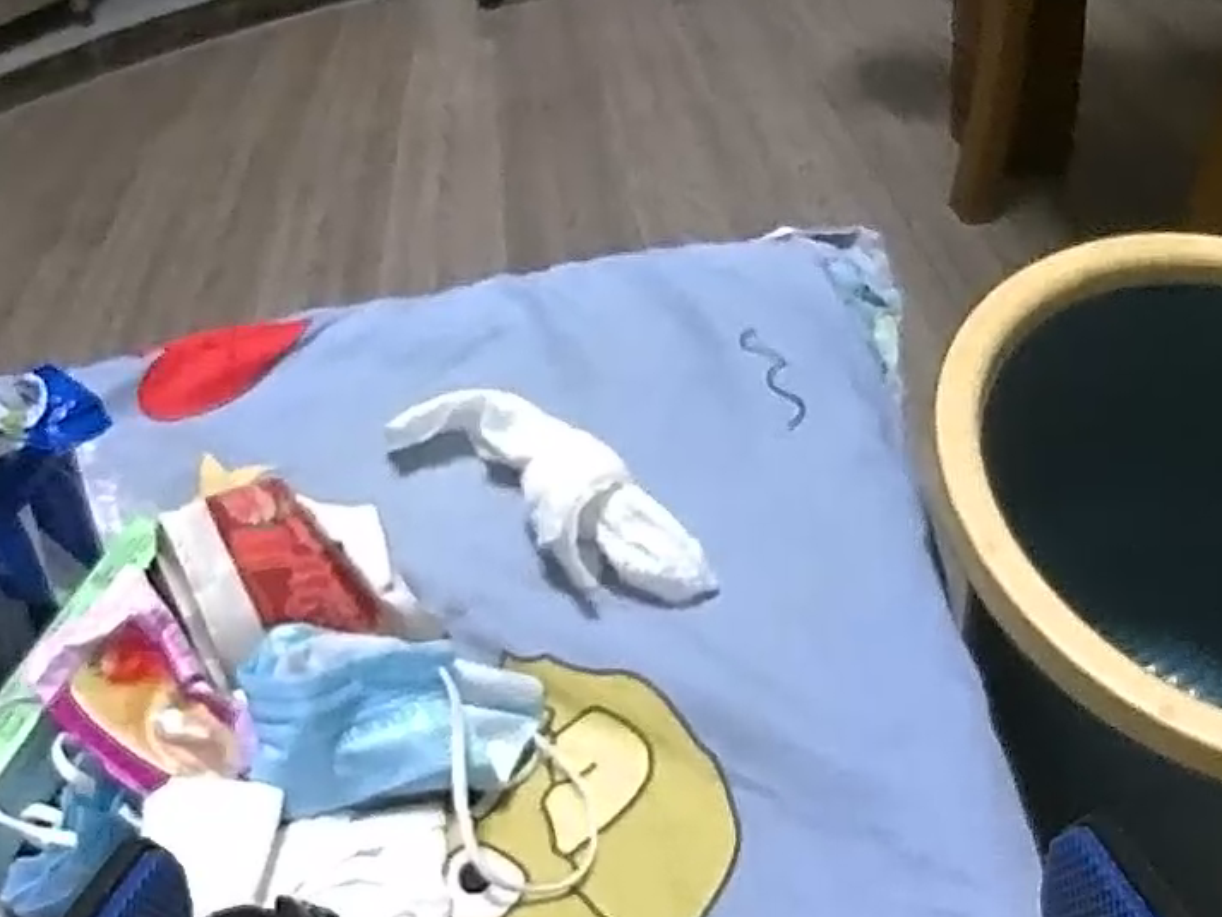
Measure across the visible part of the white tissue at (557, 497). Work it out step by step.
True size ≈ 4.0 cm
Edge pixels: (531, 532), (600, 440)
Apparent size = √((600 - 531)² + (532 - 440)²) = 115 px
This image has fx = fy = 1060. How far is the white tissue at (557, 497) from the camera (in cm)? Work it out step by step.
Distance = focal length · true size / apparent size = 1060 · 4.0 / 115 = 36.9 cm
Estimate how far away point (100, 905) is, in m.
0.09
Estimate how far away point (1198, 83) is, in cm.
102.2
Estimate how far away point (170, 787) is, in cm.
26.5
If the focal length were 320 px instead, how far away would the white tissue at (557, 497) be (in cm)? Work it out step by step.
Distance = focal length · true size / apparent size = 320 · 4.0 / 115 = 11.1 cm
